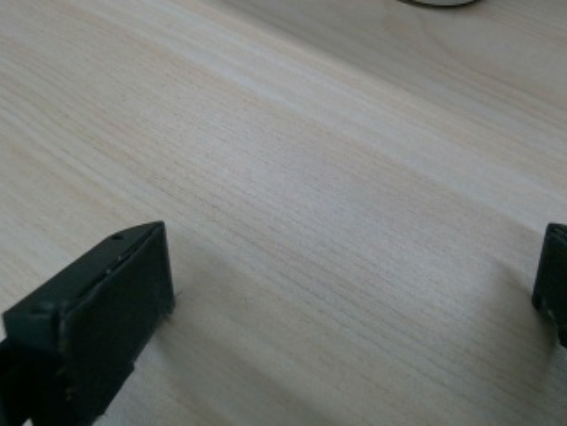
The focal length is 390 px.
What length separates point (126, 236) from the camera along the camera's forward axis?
7.9 centimetres

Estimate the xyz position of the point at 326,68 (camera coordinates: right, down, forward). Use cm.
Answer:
(1.6, -5.1, 13.5)

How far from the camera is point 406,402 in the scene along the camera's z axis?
86mm

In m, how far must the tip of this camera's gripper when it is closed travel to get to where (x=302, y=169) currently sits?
0.024

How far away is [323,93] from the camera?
130mm

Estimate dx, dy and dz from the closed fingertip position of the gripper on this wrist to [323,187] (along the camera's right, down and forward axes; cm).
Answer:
(-0.7, -1.4, 0.2)

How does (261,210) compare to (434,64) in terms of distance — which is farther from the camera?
(434,64)

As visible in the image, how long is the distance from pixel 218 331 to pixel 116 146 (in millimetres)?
69

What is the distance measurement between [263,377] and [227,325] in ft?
0.050

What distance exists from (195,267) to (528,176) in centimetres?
10.0

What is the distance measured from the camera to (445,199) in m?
0.108

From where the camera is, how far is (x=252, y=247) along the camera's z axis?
0.350ft

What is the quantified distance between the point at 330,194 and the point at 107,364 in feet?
0.229

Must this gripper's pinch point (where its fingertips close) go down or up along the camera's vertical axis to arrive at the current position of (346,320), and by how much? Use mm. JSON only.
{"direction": "down", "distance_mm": 20}

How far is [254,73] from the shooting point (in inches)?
5.38

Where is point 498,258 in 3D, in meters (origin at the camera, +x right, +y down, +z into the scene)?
(0.058, 0.012, 0.099)

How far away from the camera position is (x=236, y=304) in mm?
100

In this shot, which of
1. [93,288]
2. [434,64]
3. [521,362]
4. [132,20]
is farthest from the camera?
[132,20]

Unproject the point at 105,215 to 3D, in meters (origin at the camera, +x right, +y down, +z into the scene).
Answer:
(-0.051, 0.001, 0.115)

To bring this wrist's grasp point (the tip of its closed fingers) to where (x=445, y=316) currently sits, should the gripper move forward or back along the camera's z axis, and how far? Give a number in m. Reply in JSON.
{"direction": "back", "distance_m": 0.017}

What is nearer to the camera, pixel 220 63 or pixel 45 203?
pixel 45 203

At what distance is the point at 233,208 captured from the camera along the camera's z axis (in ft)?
0.370

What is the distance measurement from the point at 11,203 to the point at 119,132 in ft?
0.120

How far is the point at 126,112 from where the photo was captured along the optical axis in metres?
0.133

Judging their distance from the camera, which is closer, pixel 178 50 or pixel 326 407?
pixel 326 407

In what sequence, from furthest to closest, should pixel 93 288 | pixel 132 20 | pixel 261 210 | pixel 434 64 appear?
1. pixel 132 20
2. pixel 434 64
3. pixel 261 210
4. pixel 93 288

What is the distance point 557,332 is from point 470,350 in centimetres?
2.3
